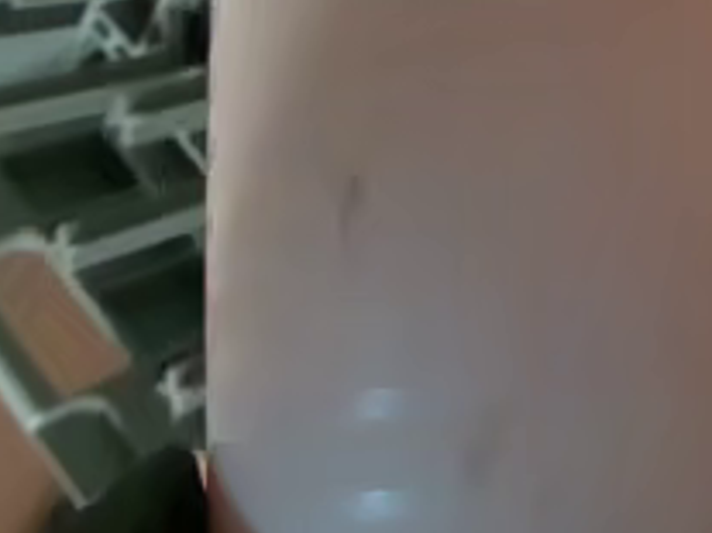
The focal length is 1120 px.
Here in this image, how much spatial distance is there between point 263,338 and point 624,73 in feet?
0.11

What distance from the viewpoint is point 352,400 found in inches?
3.30

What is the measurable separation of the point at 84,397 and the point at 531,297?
30.5cm

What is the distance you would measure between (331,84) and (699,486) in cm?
4.0

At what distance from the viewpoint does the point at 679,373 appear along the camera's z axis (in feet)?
0.26

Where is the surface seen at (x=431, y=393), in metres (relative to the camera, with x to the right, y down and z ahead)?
(0.006, 0.009, 0.081)

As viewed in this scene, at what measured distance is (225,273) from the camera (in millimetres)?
96

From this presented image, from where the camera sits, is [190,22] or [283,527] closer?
[283,527]

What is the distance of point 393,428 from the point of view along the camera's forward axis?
0.08m

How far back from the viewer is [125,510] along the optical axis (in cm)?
8.7

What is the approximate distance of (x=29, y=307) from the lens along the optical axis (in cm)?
38.1

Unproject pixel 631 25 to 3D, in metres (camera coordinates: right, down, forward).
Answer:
(0.020, -0.018, 0.080)

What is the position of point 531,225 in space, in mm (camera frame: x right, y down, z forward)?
(13, -3, 79)

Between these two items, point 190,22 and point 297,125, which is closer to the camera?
point 297,125

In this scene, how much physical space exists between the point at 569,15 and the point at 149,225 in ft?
0.93

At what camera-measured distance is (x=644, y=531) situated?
7.8 cm

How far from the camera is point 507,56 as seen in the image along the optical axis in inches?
3.17

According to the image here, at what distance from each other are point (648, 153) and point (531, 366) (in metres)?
0.02

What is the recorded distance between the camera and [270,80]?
92mm

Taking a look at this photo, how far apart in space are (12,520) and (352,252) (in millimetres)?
568
